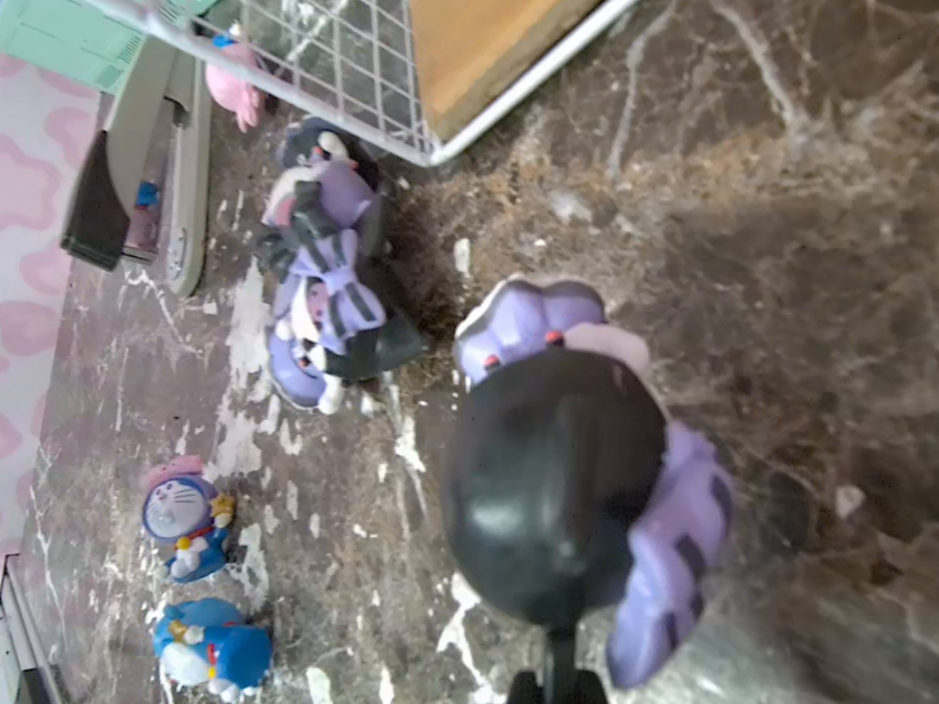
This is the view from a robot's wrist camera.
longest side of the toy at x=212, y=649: 43 mm
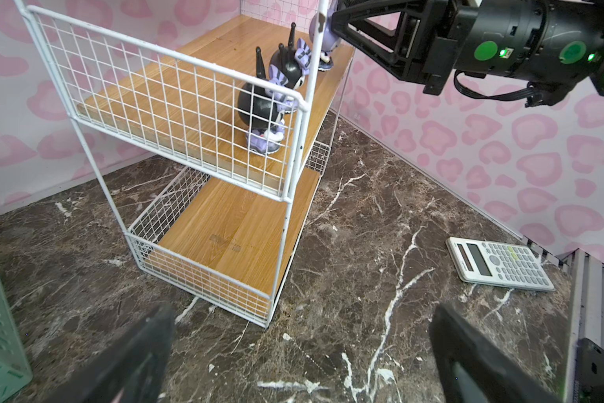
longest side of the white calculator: 173 mm
